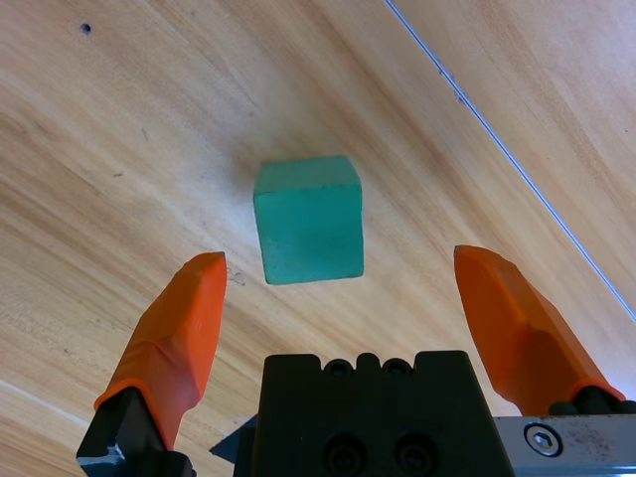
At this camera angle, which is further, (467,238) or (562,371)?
(467,238)

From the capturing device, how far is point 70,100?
16.1 cm

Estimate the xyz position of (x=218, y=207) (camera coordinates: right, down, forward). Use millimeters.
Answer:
(-47, -16, 186)

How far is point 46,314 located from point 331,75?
0.626 ft

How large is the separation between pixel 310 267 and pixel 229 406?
14.0 centimetres

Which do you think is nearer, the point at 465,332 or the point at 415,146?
the point at 415,146

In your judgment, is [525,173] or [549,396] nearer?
[549,396]

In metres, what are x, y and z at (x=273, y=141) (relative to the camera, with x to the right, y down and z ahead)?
(-0.019, -0.044, 0.174)

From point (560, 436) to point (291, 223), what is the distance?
105 mm

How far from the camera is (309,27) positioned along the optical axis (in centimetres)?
15.5

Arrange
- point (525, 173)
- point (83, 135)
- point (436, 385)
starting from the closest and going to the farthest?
point (436, 385)
point (83, 135)
point (525, 173)

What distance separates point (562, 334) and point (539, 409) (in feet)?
0.06

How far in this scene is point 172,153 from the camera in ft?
0.57

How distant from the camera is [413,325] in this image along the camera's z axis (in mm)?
225

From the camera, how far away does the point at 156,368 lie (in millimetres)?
90

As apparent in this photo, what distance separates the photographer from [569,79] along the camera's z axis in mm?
169

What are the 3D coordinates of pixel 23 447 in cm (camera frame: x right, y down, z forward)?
(-19.0, 13.4, 25.1)

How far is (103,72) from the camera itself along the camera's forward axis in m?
0.16

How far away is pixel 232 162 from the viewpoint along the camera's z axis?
177 millimetres

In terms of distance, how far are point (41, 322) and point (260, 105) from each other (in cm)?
16.6

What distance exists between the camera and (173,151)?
17.3 cm

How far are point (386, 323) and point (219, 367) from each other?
0.332 ft

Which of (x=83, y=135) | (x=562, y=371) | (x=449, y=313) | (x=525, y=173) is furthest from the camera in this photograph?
(x=449, y=313)
